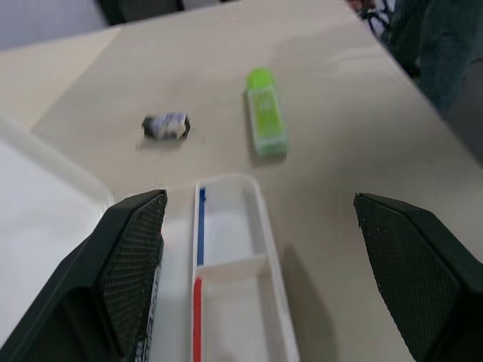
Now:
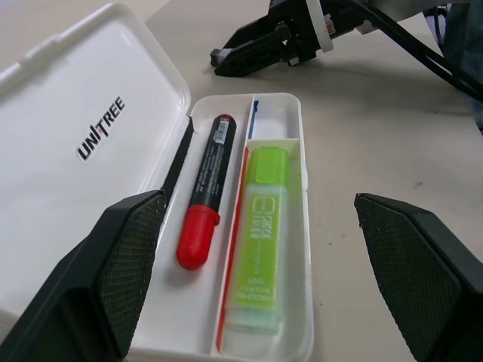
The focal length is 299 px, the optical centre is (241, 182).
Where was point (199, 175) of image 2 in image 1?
hidden
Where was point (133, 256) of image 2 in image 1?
on the gripper
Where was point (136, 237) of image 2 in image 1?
on the gripper
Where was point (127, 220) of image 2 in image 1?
on the gripper
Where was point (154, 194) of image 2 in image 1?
on the gripper
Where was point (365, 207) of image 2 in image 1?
on the gripper
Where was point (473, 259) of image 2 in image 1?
on the gripper
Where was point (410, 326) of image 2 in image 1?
on the gripper
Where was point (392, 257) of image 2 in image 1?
on the gripper
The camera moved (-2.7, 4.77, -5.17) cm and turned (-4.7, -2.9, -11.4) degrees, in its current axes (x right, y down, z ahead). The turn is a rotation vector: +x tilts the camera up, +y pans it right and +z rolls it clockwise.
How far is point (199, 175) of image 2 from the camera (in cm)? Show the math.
Match in image 1: hidden, so can't triangulate
Depth ≈ 18.5 cm
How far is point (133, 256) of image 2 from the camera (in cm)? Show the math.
Match in image 1: it moves with the camera, so can't triangulate
Depth ≈ 7.3 cm
